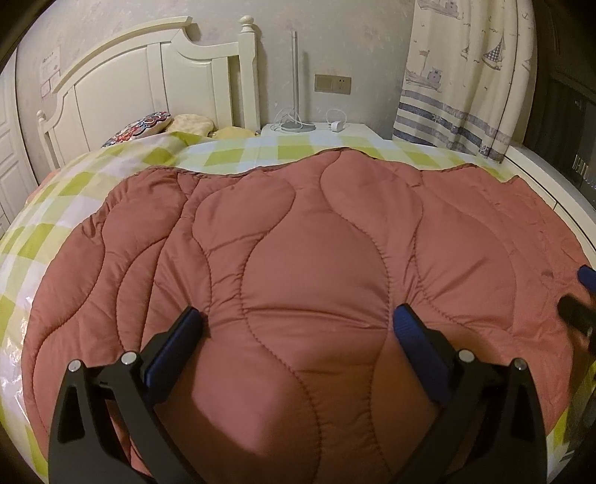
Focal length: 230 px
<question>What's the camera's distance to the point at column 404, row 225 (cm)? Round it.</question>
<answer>The distance from the camera to the point at column 404, row 225 is 14 centimeters.</answer>
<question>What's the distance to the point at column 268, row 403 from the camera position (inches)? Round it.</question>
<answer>The estimated depth of the point at column 268, row 403 from the camera is 3 inches.</answer>
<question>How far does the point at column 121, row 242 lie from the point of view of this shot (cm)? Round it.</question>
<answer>From the viewpoint of this photo, the point at column 121, row 242 is 13 centimeters away.</answer>
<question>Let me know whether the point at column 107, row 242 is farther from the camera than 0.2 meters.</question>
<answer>no</answer>
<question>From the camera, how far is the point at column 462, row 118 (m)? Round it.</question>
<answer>In camera coordinates, the point at column 462, row 118 has a depth of 0.55 meters.</answer>
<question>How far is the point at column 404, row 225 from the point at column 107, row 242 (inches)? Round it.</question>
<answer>The 3D distance between the point at column 404, row 225 and the point at column 107, row 242 comes to 8 inches.</answer>
